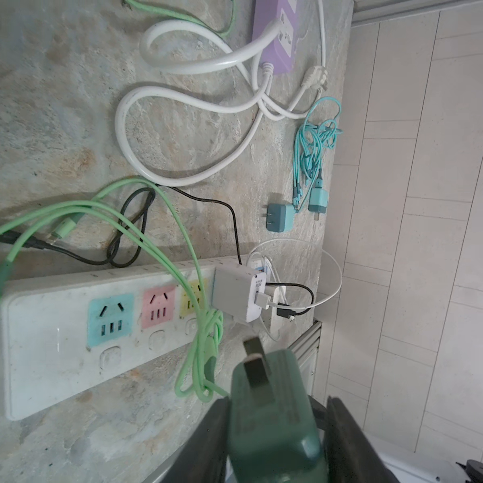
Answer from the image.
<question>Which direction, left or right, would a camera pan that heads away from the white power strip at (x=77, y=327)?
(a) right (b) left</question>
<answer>a</answer>
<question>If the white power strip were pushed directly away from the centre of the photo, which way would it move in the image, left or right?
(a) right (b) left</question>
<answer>b</answer>
